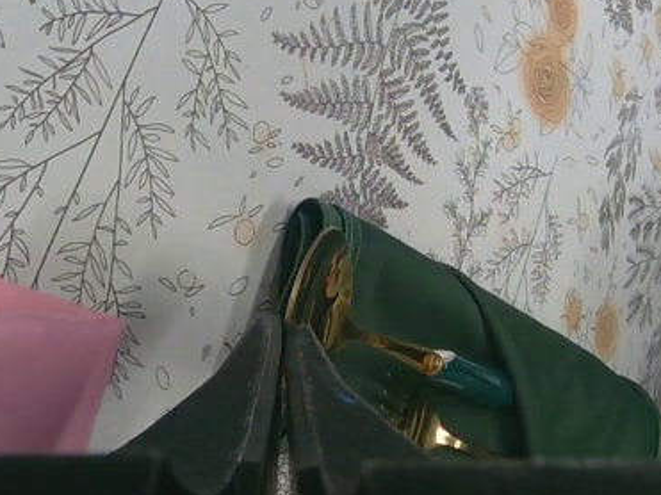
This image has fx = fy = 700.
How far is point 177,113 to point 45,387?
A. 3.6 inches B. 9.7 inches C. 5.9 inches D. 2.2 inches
A. 3.6 inches
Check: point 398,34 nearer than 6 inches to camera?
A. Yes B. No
B. No
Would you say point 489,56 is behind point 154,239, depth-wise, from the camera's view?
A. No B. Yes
B. Yes
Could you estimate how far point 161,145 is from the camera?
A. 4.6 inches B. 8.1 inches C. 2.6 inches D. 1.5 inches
B. 8.1 inches
